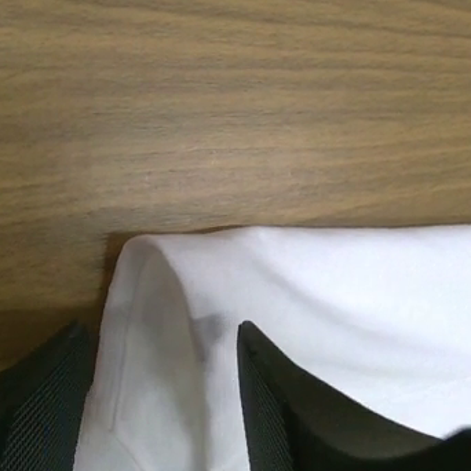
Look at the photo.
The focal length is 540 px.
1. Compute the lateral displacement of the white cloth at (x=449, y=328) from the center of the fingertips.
right by 11.4 cm
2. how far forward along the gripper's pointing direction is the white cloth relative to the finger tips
3.8 cm
